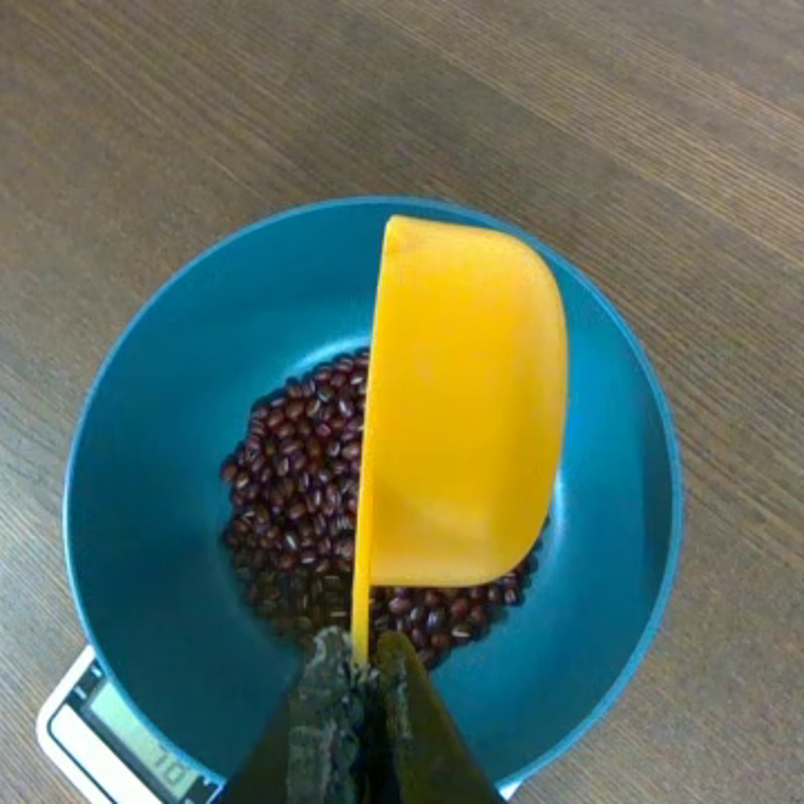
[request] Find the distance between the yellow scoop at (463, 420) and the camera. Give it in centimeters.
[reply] It's 10.2 centimeters away.
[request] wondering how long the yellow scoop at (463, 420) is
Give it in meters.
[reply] Somewhere around 0.054 meters.
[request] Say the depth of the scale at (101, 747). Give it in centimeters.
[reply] Around 27.1 centimeters.
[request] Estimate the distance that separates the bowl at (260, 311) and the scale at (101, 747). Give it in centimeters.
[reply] About 17.5 centimeters.
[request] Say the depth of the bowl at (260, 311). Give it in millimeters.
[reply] Its depth is about 247 millimeters.
